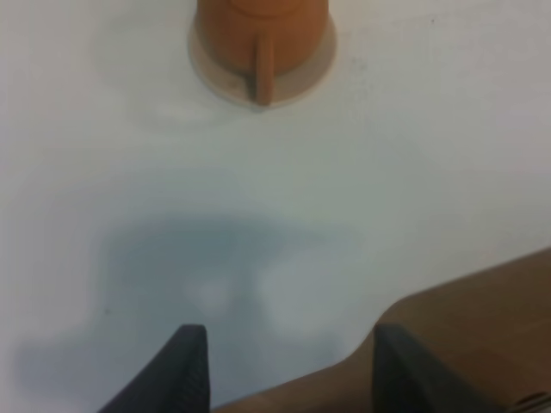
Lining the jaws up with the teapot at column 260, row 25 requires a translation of 1.4 cm left and 5.4 cm up.
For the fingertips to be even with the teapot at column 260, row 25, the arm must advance 23.4 cm.
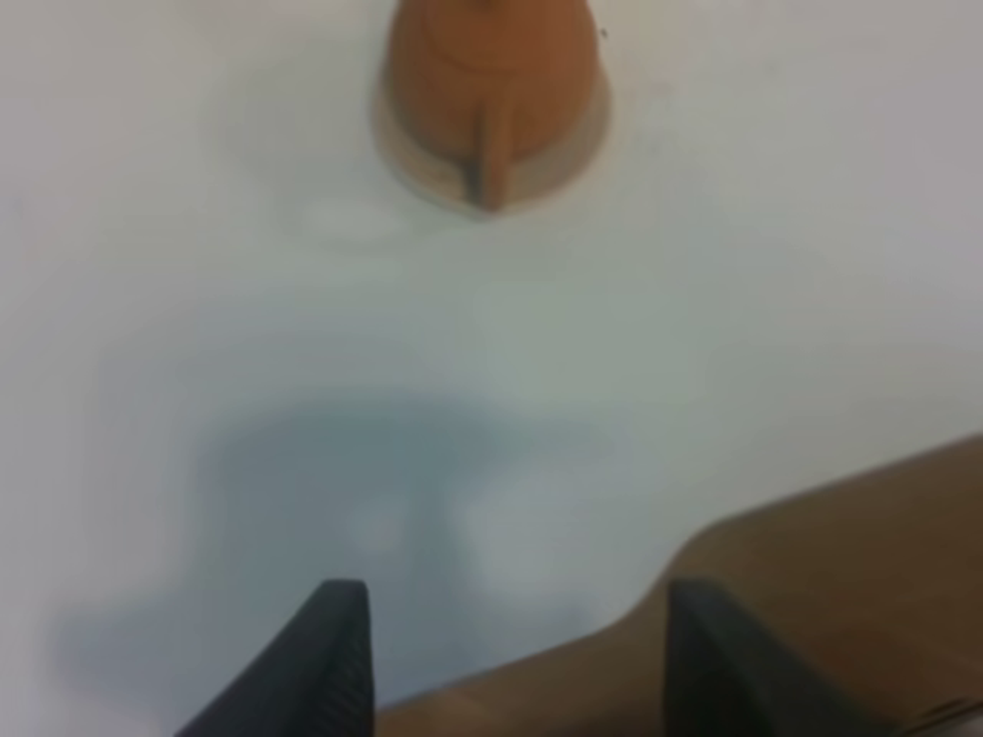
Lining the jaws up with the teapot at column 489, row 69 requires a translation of 0.6 cm left and 4.3 cm up.
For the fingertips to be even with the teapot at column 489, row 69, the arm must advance 26.5 cm.
